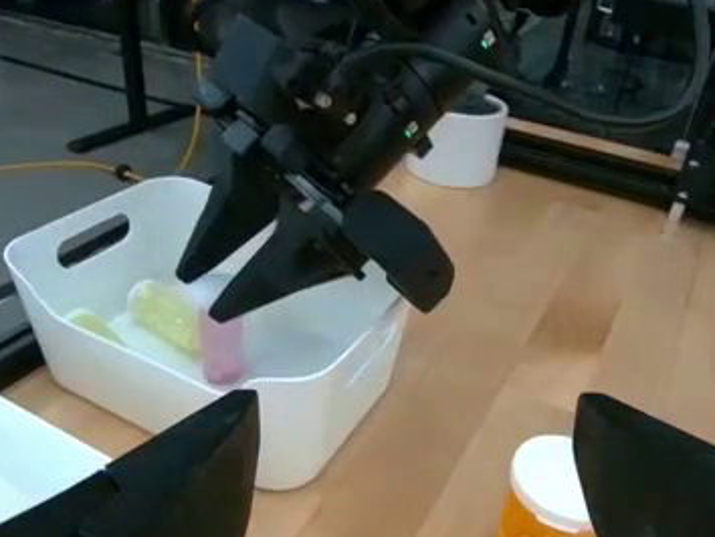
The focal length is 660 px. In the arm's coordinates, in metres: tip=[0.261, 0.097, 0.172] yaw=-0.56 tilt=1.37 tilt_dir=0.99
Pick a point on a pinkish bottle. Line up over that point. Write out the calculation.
Pinkish bottle: at (225, 344)
Going straight down, the gripper lands: below the picture
Error right in the picture ≈ -0.069 m
Error up in the picture ≈ 0.216 m
Picture right, in the arm's axes = (cos(yaw), sin(yaw)) = (cos(-0.56), sin(-0.56)) = (0.847, -0.531)
Picture up, in the arm's axes = (-sin(yaw), cos(yaw)) = (0.531, 0.847)
Move = error right × picture right + error up × picture up = -0.069 × (0.847, -0.531) + 0.216 × (0.531, 0.847) = (0.056, 0.220) m
Goal = tip + move = (0.261, 0.097) + (0.056, 0.220) = (0.317, 0.317) m
Distance to move = √(0.056² + 0.220²) = 0.227 m
Lined up before moving (within 0.02 m)? 0.227 ≥ 0.02, so no
